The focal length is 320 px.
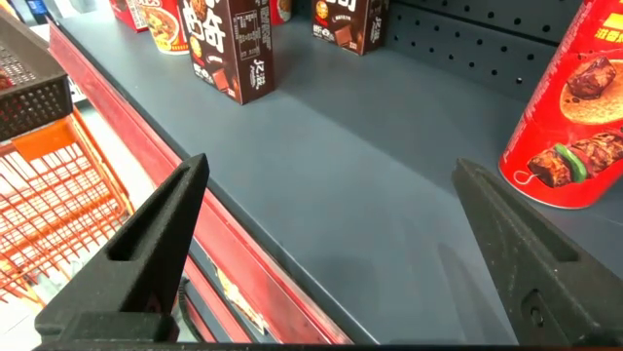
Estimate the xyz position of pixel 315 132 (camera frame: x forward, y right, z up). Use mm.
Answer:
(310, 5, 39)

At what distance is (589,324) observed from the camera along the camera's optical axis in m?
0.063

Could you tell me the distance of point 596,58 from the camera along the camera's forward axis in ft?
0.586

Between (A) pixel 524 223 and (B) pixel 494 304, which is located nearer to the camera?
(A) pixel 524 223

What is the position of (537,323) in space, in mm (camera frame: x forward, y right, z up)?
(78, 56, -37)

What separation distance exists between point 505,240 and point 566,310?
0.024 m

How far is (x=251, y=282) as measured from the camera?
0.788ft

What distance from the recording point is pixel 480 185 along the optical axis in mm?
104

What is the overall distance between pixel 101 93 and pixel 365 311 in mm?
385

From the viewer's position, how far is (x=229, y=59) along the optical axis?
311 mm

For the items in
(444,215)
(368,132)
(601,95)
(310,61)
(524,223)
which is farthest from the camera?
(310,61)

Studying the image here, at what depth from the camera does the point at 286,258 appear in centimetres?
21.8

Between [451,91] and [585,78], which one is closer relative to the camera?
[585,78]

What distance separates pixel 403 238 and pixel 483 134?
6.09 inches

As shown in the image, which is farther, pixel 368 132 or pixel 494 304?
pixel 368 132

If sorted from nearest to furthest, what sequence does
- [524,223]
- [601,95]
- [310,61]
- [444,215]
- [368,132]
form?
1. [524,223]
2. [601,95]
3. [444,215]
4. [368,132]
5. [310,61]

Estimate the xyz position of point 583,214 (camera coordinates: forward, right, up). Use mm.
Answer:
(244, 211, -32)

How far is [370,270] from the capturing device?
0.210 meters

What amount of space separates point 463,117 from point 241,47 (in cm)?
23.2

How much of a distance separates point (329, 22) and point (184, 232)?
407 mm

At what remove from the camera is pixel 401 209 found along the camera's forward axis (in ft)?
0.805

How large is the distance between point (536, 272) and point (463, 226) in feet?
0.550

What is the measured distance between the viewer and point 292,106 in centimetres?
33.8
